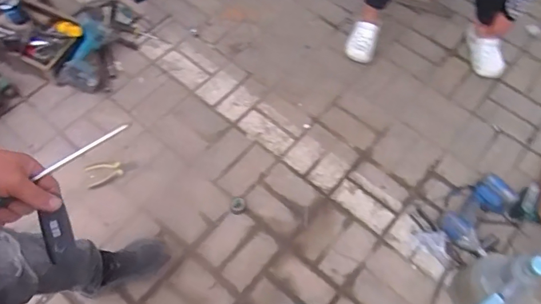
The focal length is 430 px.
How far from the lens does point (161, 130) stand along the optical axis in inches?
55.25

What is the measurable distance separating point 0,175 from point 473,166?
52.15 inches

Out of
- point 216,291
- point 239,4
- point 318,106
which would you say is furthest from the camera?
point 239,4

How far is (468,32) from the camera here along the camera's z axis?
158.3cm

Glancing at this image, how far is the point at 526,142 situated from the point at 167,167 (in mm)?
1166

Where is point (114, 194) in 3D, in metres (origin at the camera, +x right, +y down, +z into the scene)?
(-0.468, 0.126, 1.282)

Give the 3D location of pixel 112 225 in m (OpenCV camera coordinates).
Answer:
(-0.453, 0.211, 1.229)

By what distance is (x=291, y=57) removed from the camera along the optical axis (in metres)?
1.585

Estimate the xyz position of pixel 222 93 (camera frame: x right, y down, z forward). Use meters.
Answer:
(-0.166, -0.202, 1.476)

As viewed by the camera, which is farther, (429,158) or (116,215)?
(429,158)

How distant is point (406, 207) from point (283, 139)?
43.8 centimetres

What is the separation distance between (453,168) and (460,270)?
32.3 centimetres

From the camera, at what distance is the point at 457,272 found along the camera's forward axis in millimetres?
1207

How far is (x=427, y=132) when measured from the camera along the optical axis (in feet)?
4.701

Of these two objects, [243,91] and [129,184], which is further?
[243,91]

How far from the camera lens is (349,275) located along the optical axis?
47.40 inches

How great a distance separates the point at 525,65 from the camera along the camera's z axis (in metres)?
1.574

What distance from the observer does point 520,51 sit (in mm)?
1658

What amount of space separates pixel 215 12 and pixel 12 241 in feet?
3.972

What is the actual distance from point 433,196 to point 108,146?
3.350 feet

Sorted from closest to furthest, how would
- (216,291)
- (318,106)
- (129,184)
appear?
1. (216,291)
2. (129,184)
3. (318,106)

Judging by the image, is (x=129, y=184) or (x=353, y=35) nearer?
(x=129, y=184)

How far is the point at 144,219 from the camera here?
1260mm
